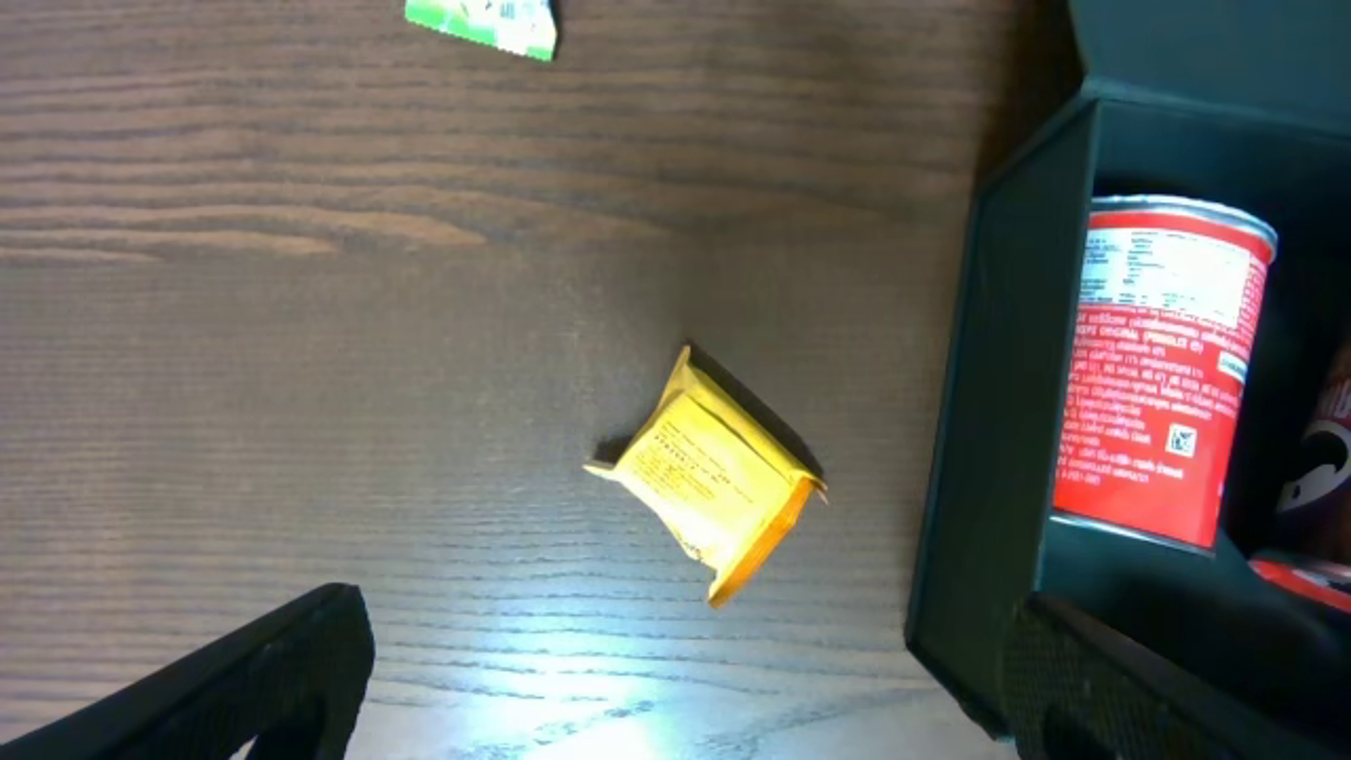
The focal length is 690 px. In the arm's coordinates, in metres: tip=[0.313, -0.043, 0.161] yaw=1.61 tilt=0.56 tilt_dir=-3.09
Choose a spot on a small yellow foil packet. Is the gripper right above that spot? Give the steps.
Small yellow foil packet: pixel (706, 467)
Going straight down, the gripper lands at: (680, 521)
Gap right in the picture ≈ 0.009 m
Gap up in the picture ≈ 0.019 m
Picture right, in the arm's axes = (cos(yaw), sin(yaw)) = (cos(1.61), sin(1.61)) = (-0.039, 0.999)
Picture up, in the arm's axes = (-sin(yaw), cos(yaw)) = (-0.999, -0.039)
Move = gap right · picture right + gap up · picture up = 0.009 · (-0.039, 0.999) + 0.019 · (-0.999, -0.039) = (-0.019, 0.008) m
Goal = tip + move = (0.313, -0.043) + (-0.019, 0.008) = (0.294, -0.035) m
Distance to move = √((-0.019)² + 0.008²) = 0.021 m
Lined up (within 0.02 m)? 0.021 ≥ 0.02, so no
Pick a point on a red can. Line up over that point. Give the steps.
Red can: pixel (1178, 254)
Going straight down, the gripper lands at: (680, 521)
Gap right in the picture ≈ 0.147 m
Gap up in the picture ≈ 0.083 m
Picture right, in the arm's axes = (cos(yaw), sin(yaw)) = (cos(1.61), sin(1.61)) = (-0.039, 0.999)
Picture up, in the arm's axes = (-sin(yaw), cos(yaw)) = (-0.999, -0.039)
Move = gap right · picture right + gap up · picture up = 0.147 · (-0.039, 0.999) + 0.083 · (-0.999, -0.039) = (-0.089, 0.144) m
Goal = tip + move = (0.313, -0.043) + (-0.089, 0.144) = (0.224, 0.101) m
Distance to move = √((-0.089)² + 0.144²) = 0.169 m
Already lined up (within 0.02 m)? 0.169 ≥ 0.02, so no
